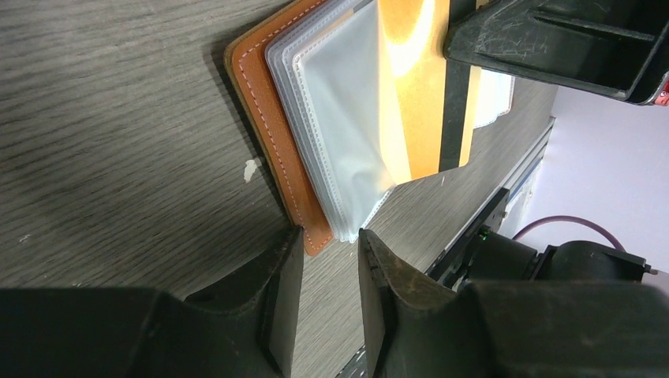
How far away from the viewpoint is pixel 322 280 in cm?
18.4

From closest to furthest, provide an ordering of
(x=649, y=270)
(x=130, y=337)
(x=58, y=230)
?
(x=130, y=337) < (x=58, y=230) < (x=649, y=270)

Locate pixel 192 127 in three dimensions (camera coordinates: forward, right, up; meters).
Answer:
(0.098, -0.041, 0.018)

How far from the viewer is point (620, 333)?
0.102ft

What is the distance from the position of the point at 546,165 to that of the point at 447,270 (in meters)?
0.39

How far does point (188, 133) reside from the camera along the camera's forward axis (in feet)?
0.32

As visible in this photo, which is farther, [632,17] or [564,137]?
[564,137]

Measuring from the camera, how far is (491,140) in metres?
0.33

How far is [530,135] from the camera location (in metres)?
0.45

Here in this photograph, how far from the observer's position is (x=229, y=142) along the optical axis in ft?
0.36

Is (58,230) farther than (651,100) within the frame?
No

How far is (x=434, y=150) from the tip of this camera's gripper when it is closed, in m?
0.07

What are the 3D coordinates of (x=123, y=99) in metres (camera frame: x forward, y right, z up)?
(0.082, -0.051, 0.022)

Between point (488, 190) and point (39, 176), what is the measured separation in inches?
15.66

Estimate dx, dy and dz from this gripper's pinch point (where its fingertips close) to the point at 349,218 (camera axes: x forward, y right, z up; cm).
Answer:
(0.0, 0.9, 0.6)

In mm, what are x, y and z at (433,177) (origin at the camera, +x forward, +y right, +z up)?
(250, 73, 10)

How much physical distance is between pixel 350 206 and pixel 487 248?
0.27 meters

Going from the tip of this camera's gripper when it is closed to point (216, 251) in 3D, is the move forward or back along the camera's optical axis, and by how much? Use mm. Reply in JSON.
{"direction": "back", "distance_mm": 28}

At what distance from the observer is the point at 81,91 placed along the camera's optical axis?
0.248 ft

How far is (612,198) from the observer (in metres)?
0.55

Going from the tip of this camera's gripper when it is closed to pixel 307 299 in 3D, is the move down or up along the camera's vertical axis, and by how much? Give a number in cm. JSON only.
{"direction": "down", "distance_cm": 3.9}

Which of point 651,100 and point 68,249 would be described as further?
point 651,100

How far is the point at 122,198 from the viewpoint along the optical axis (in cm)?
9.1

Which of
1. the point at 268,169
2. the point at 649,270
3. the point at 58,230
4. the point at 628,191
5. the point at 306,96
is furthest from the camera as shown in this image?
the point at 628,191

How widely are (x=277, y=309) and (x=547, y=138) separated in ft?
1.99

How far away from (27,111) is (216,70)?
0.146ft

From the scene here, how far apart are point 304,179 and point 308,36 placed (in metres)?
0.05
